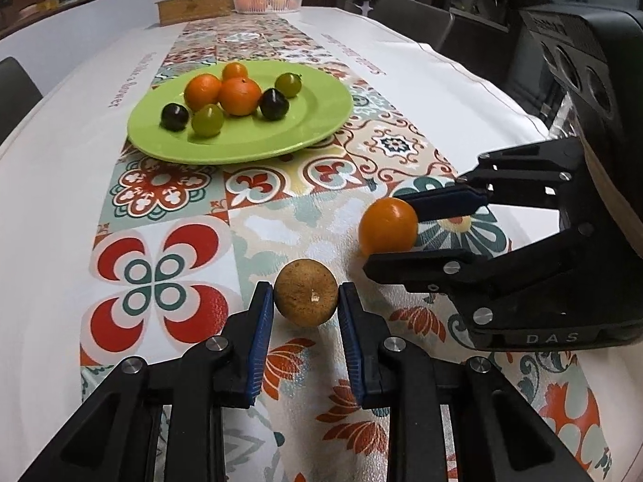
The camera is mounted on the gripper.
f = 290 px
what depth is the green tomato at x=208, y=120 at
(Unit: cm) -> It's 21.6 cm away.
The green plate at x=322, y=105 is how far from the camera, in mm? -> 258 mm or so.
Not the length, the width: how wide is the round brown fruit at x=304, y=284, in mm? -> Approximately 26 mm.
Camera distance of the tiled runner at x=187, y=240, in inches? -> 6.5 in from the camera.
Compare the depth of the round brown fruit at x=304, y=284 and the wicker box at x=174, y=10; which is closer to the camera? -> Should be the round brown fruit.
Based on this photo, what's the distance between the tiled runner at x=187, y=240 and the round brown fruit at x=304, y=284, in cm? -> They're about 8.9 cm apart.
